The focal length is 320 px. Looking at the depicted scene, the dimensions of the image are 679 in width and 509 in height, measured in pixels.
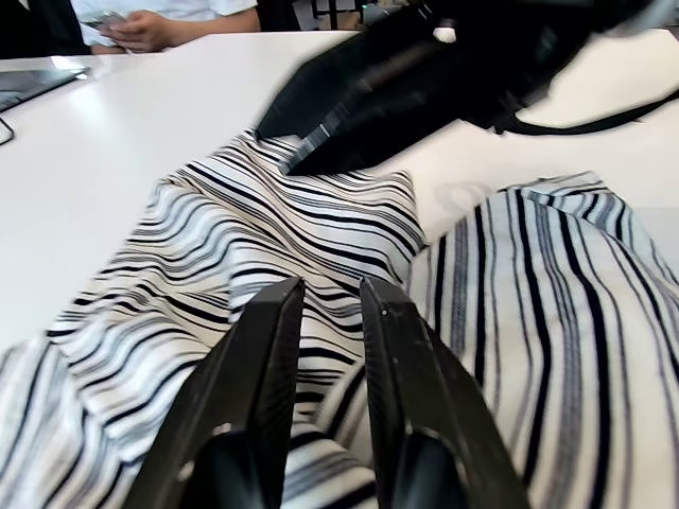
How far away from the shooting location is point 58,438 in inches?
5.05

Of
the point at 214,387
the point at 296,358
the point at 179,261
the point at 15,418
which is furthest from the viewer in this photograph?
the point at 179,261

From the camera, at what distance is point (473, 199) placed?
8.61 inches

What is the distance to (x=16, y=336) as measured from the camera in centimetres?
16.8

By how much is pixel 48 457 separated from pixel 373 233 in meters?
0.18

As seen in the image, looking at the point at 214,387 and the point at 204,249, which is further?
the point at 204,249

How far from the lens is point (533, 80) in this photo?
11.9cm

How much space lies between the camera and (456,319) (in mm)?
152

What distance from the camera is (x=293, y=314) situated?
0.08 metres

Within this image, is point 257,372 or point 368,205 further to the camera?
point 368,205

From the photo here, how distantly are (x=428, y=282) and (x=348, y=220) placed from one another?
0.222 ft

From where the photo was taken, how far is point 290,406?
0.245ft

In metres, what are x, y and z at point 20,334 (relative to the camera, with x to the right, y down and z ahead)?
(-0.170, 0.033, 0.169)

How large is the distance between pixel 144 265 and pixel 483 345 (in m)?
0.19

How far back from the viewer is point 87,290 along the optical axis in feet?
0.60

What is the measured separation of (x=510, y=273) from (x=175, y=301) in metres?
0.17

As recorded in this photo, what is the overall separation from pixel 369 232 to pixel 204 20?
0.97m

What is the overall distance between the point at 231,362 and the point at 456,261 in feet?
0.48

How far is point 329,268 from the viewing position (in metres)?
0.18

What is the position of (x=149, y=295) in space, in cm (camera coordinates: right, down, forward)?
(-10.2, 1.3, 17.2)

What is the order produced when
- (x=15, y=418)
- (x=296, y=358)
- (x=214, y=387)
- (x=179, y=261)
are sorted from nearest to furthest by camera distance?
1. (x=214, y=387)
2. (x=296, y=358)
3. (x=15, y=418)
4. (x=179, y=261)

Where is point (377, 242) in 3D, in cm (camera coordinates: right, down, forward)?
(2.1, -1.8, 19.3)

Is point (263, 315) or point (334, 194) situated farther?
point (334, 194)
